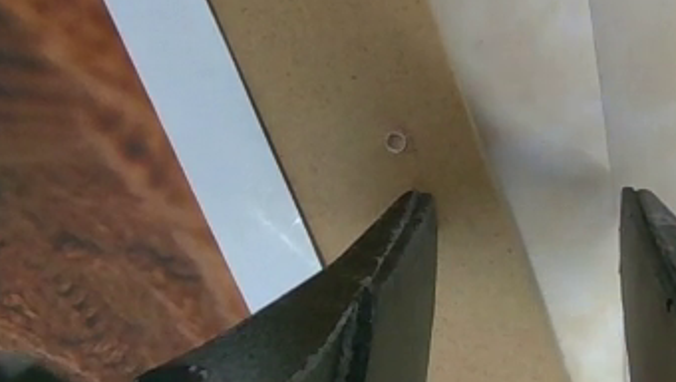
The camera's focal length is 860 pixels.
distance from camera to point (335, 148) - 0.156 m
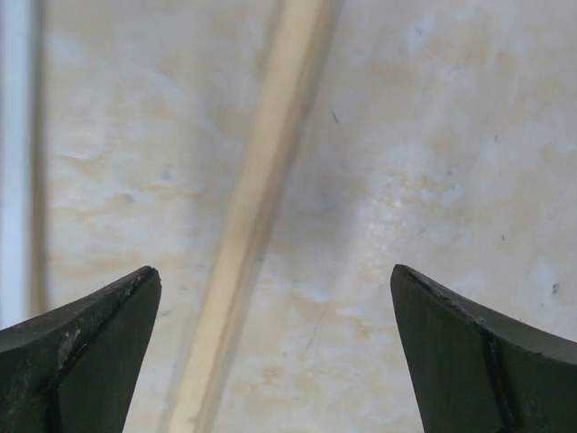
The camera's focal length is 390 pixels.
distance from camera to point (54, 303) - 0.220 m
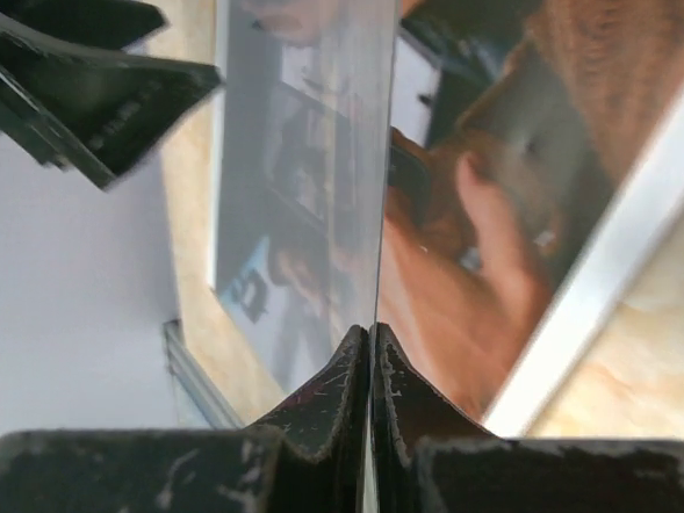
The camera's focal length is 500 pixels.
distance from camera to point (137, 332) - 0.647 m
